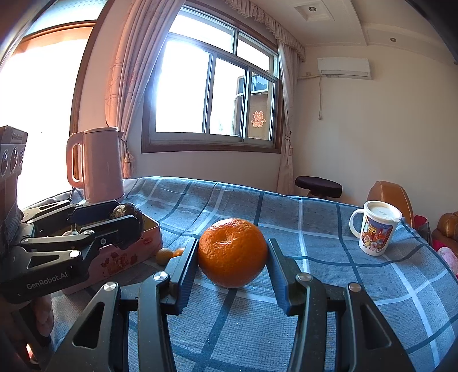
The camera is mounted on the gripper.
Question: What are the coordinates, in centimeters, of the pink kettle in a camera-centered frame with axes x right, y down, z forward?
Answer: [-37.5, -4.2, 40.4]

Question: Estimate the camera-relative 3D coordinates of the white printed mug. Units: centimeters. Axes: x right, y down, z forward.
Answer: [29.0, 4.2, 24.6]

